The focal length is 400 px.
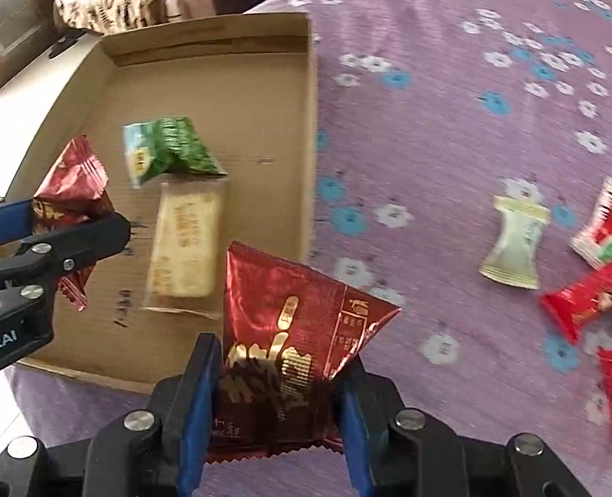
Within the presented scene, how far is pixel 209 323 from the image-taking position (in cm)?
20.6

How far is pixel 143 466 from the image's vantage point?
0.063 m

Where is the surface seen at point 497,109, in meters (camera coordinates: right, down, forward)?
(0.150, -0.106, 0.270)

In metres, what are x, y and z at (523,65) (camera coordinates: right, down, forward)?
(0.201, -0.162, 0.293)

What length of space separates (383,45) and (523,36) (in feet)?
0.502

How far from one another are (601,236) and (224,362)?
229 mm

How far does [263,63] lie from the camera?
1.040 ft

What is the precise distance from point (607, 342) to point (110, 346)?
286 millimetres

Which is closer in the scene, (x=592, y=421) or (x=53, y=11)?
(x=592, y=421)

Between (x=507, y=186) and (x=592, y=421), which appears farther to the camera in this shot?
(x=507, y=186)

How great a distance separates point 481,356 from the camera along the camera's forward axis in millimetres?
187

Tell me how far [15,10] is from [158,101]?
9.923 ft

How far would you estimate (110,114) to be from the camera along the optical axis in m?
0.297

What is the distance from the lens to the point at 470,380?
0.596ft

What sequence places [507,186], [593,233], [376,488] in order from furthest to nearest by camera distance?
[507,186] → [593,233] → [376,488]

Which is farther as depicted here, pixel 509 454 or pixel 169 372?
pixel 169 372

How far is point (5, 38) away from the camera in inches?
77.98

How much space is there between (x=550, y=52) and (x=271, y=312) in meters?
0.377

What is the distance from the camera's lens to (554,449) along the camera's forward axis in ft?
0.510

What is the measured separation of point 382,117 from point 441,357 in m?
0.175

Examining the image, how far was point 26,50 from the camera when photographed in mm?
2127

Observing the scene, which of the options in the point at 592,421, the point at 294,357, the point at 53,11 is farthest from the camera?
the point at 53,11

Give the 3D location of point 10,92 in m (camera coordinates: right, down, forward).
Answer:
(-1.972, -1.053, 1.977)
